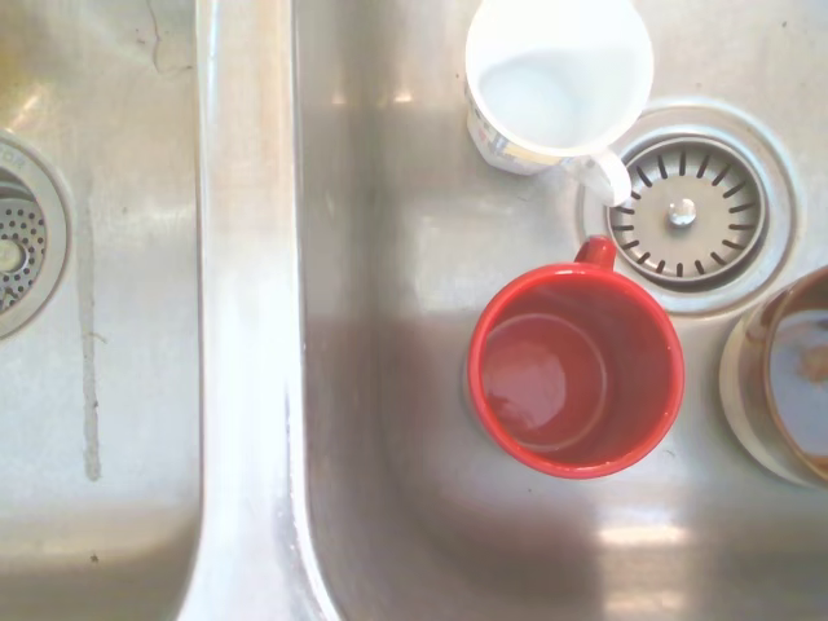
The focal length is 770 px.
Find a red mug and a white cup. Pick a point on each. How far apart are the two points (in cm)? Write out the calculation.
Red mug: at (576, 371), depth ≈ 42.2 cm
White cup: at (558, 76), depth ≈ 41.3 cm
Difference in the image plane ≈ 15.8 cm
Depth difference = 42.2 - 41.3 = 0.9 cm
Straight-line distance = sqrt(difference in the image plane^2 + depth difference^2) = sqrt(15.8^2 + 0.9^2) = 15.8 cm
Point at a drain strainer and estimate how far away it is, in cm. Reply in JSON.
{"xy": [682, 212], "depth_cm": 43.3}
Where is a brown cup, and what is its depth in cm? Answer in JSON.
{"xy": [789, 377], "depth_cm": 42.1}
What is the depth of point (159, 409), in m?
0.423
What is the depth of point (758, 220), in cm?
43.2
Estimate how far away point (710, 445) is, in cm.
42.4
